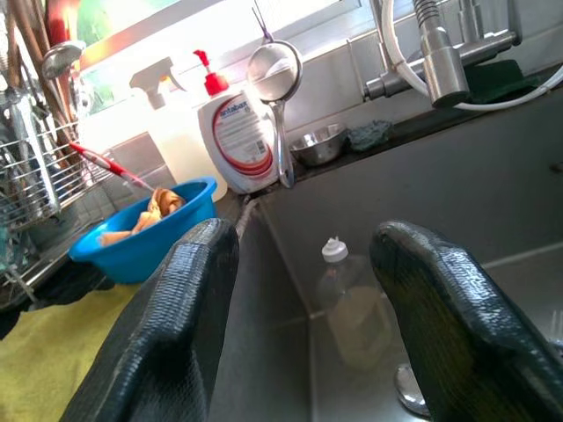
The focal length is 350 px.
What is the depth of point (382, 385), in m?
0.411
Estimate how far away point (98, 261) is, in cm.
33.0
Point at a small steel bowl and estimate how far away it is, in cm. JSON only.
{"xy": [319, 147], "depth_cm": 45.9}
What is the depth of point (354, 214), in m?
0.487
